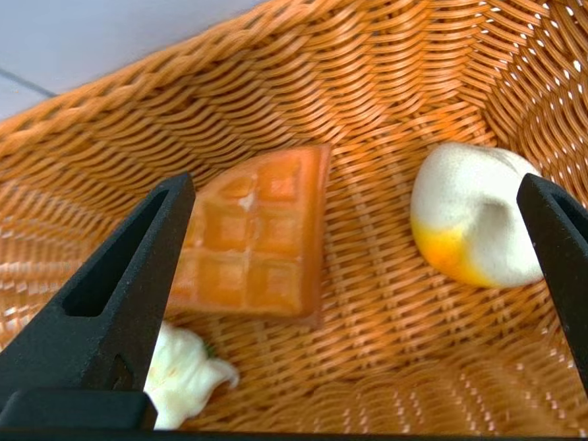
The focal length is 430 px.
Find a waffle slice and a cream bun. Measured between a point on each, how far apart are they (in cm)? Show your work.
Waffle slice: at (247, 236), depth ≈ 19.6 cm
Cream bun: at (471, 217), depth ≈ 18.7 cm
Offset across the image ≈ 10.0 cm
Depth offset = 19.6 - 18.7 = 0.9 cm
Straight-line distance = sqrt(offset across the image^2 + depth offset^2) = sqrt(10.0^2 + 0.9^2) = 10.0 cm
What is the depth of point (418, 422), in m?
0.179
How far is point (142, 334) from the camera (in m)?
0.085
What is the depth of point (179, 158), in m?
0.214
